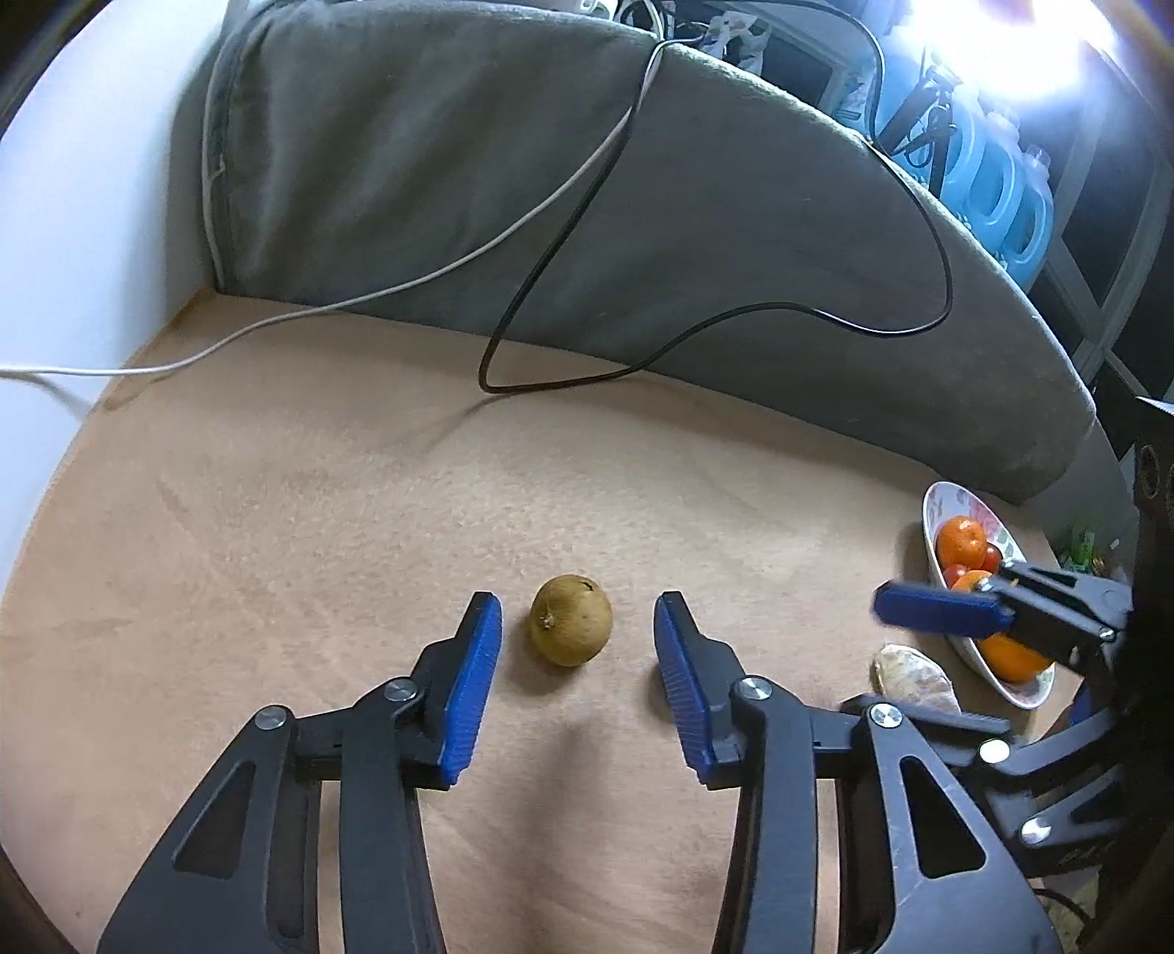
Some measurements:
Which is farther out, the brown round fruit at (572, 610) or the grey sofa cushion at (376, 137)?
the grey sofa cushion
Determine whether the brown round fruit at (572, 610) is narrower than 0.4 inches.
no
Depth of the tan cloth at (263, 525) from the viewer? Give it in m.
0.134 metres
